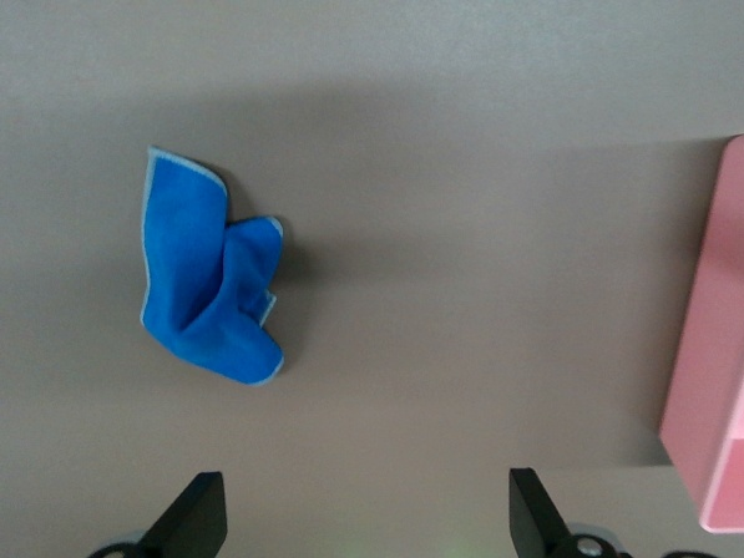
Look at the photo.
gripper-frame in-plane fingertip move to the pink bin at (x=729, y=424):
right 26.0 cm; down 5.6 cm
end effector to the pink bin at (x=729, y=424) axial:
18.9 cm
